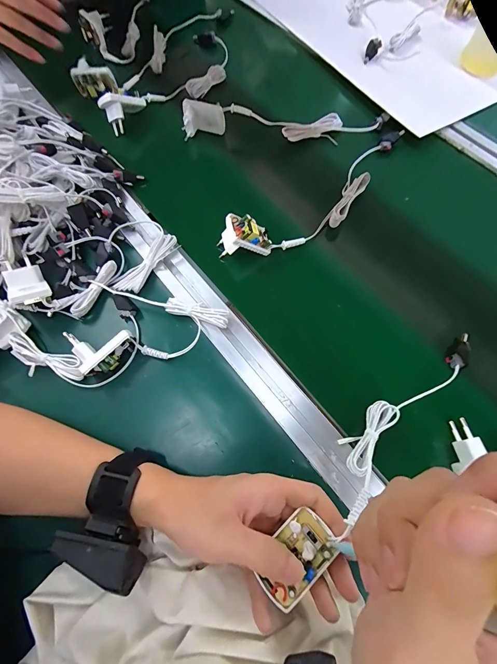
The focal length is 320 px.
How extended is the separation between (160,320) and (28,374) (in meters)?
0.147

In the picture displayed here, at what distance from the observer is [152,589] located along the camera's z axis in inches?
9.42

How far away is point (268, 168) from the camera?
0.505 meters

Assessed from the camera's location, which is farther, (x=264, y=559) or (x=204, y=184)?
(x=204, y=184)

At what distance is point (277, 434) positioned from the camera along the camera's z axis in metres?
0.309

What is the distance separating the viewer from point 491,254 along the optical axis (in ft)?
1.469

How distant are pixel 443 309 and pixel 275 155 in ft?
1.135

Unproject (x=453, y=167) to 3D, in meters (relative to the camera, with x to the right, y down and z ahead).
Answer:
(0.290, -0.233, 0.448)

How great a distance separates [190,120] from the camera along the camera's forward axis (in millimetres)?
455

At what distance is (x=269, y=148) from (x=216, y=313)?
0.306m

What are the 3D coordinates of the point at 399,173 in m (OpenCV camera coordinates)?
(0.218, -0.227, 0.454)

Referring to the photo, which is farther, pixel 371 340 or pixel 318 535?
pixel 371 340

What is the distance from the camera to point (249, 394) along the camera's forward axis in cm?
32.0

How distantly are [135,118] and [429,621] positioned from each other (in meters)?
0.610

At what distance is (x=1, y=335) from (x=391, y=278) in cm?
50.7

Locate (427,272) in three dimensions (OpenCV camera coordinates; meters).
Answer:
(0.266, -0.088, 0.468)

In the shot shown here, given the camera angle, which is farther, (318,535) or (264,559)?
(318,535)

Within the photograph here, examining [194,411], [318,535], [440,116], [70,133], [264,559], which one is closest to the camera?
[264,559]

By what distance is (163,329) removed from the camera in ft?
1.195

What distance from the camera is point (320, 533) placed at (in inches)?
9.14

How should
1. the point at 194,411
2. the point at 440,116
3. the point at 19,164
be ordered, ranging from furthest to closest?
the point at 440,116 > the point at 19,164 > the point at 194,411

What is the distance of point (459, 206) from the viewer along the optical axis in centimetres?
44.9

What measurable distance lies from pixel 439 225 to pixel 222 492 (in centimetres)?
45.8
